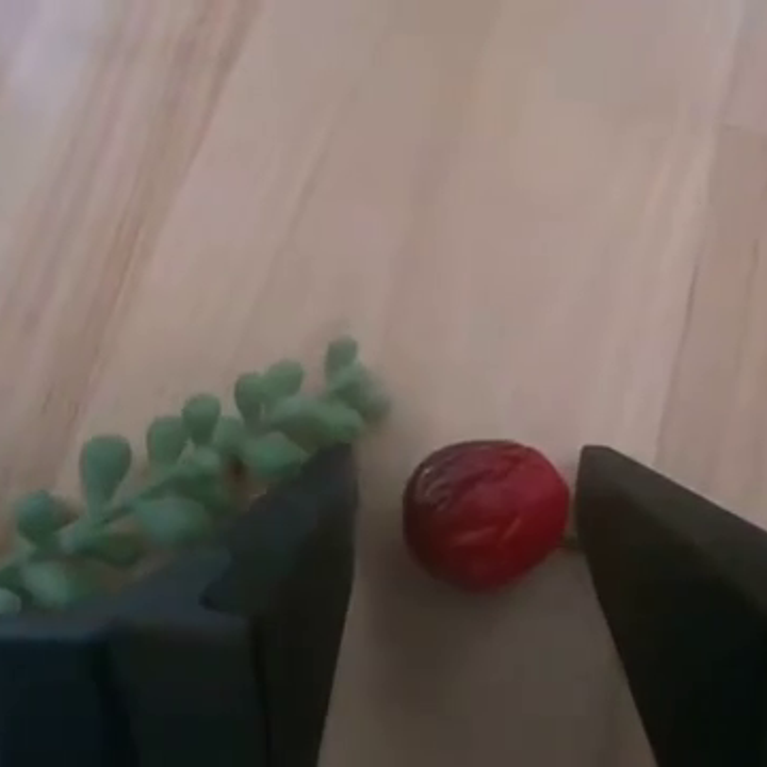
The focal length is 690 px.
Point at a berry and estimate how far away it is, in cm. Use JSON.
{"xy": [486, 512], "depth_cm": 9.1}
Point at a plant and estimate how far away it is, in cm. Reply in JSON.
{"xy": [148, 480], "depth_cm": 10.6}
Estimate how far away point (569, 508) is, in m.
0.104
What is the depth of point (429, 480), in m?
0.094
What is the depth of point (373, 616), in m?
0.101
